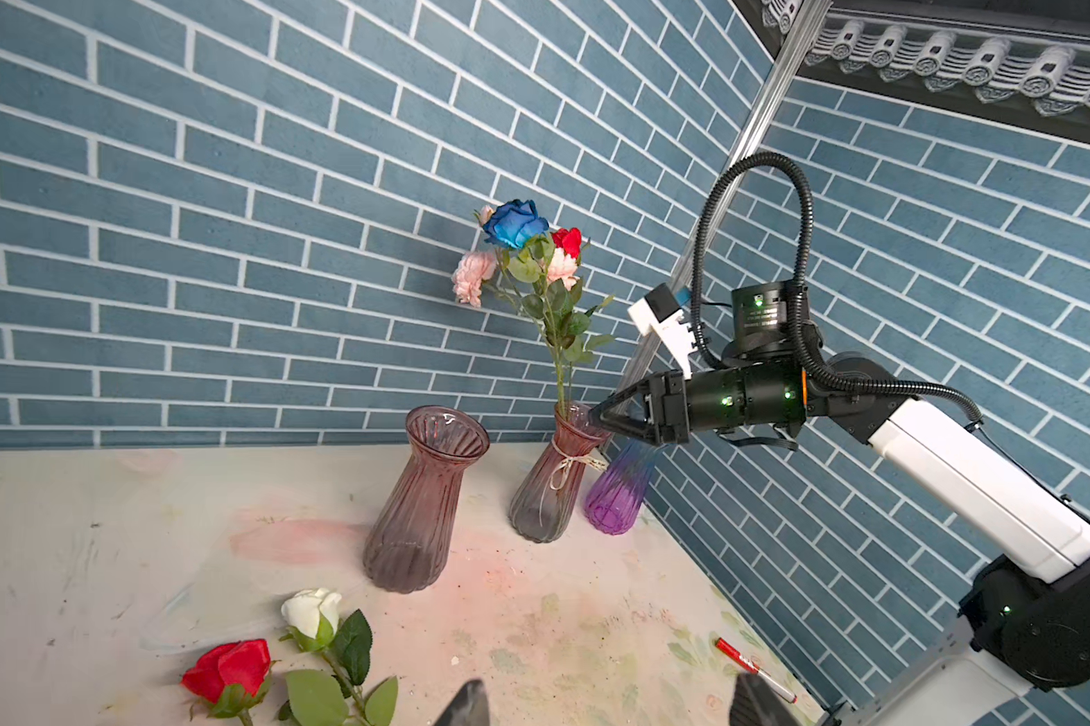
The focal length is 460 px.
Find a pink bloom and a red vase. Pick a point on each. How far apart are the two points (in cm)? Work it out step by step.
Pink bloom: pixel (476, 268), depth ≈ 63.1 cm
Red vase: pixel (407, 548), depth ≈ 56.7 cm
Offset across the image ≈ 34.4 cm
Depth offset = 63.1 − 56.7 = 6.4 cm
Total distance = √(offset across the image² + depth offset²) = √(34.4² + 6.4²) = 35.0 cm
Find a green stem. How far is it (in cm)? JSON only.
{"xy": [356, 695], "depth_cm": 47.1}
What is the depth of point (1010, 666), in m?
0.373
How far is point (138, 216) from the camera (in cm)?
49.8
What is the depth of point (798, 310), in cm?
40.1
